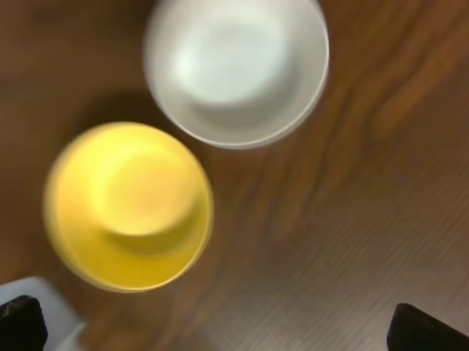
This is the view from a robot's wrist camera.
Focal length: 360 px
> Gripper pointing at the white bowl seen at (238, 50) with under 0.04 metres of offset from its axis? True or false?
False
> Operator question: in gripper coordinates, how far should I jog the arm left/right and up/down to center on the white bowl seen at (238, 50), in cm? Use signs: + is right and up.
1.9, 6.0
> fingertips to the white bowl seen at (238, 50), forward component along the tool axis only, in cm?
22.8
